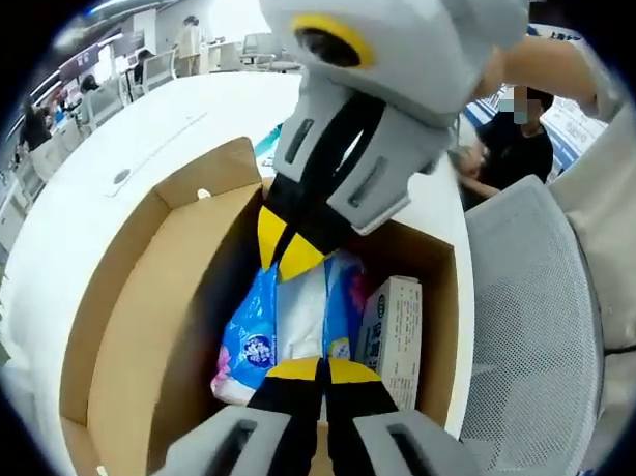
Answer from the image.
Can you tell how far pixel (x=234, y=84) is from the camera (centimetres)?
~54.9 cm

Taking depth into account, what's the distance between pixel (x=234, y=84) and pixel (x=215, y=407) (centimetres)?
~79.6 cm

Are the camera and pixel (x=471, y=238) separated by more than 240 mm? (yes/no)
yes

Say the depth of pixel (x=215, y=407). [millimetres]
~119 mm

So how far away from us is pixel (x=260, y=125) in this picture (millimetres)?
~371 mm

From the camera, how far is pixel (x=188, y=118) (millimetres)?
~389 mm

